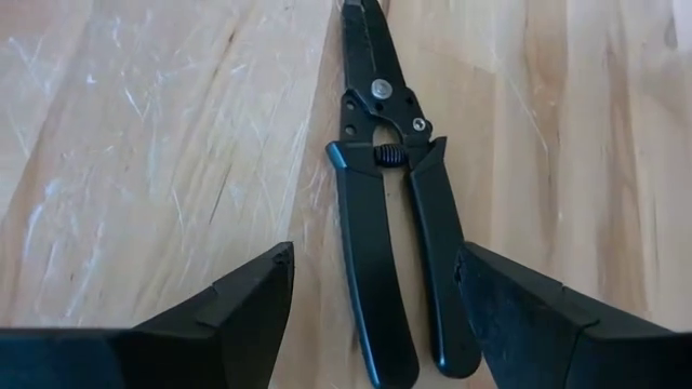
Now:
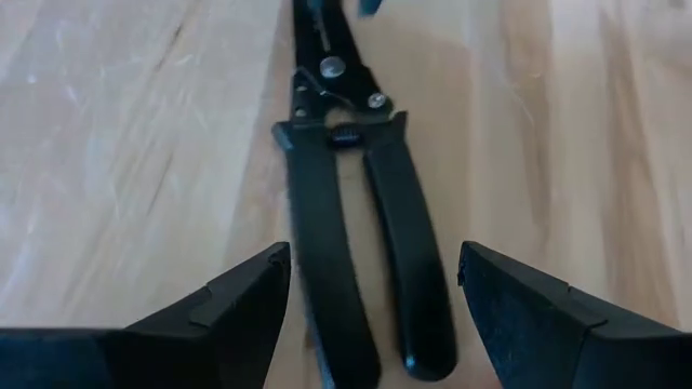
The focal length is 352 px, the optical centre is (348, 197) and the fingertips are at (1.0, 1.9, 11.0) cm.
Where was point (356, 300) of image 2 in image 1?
[399, 305]
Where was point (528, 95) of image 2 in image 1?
[543, 123]
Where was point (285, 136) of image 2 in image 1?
[339, 155]
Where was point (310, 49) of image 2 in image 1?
[361, 70]
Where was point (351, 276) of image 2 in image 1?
[395, 283]
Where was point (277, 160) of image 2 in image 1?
[327, 174]
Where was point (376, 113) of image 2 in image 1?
[419, 136]
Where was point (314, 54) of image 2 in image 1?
[364, 75]
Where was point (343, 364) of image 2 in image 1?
[389, 365]
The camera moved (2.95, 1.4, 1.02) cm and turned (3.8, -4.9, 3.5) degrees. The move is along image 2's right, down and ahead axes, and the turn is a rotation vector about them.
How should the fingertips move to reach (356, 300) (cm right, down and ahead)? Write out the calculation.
Same point in image 1: (399, 305)
Lens distortion: small
Corrected for the turn = (399, 305) rotated by (-3.8, 4.9, -3.5) degrees = (439, 329)
Shift in x = 439 - 356 = 83 px
Pixels from centre = 439 - 348 = 91 px
Depth = (focal length · move right - pixels from centre · move ahead) / shift = (352 · 2.95 - 91 · 1.02) / 83 = (1038.4 - 92.82) / 83 = 945.58 / 83 = 11.4 cm
Right of the camera = (x - centre x) · depth / focal length = (356 - 348) · 11.4 / 352 = 0.3 cm
Down from the camera = (y - centre y) · depth / focal length = (300 - 197) · 11.4 / 352 = 3.3 cm
From the fingertips = (right, down, depth) - fingertips = (0.3, 3.3, 11.4) - (1.0, 1.9, 11.0) = (-0.7, 1.4, 0.4) cm
Between the fingers? maybe
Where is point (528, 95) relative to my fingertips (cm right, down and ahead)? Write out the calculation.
Same point in image 1: (543, 123)
Lens distortion: small
Corrected for the turn = (543, 123) rotated by (-3.8, 4.9, -3.5) degrees = (577, 131)
Shift in x = 577 - 528 = 49 px
Pixels from centre = 577 - 348 = 229 px
Depth = (focal length · move right - pixels from centre · move ahead) / shift = (352 · 2.95 - 229 · 1.02) / 49 = (1038.4 - 233.58) / 49 = 804.82 / 49 = 16.4 cm
Right of the camera = (x - centre x) · depth / focal length = (528 - 348) · 16.4 / 352 = 8.4 cm
Down from the camera = (y - centre y) · depth / focal length = (95 - 197) · 16.4 / 352 = -4.8 cm
From the fingertips = (right, down, depth) - fingertips = (8.4, -4.8, 16.4) - (1.0, 1.9, 11.0) = (7.4, -6.7, 5.4) cm
Between the fingers? no
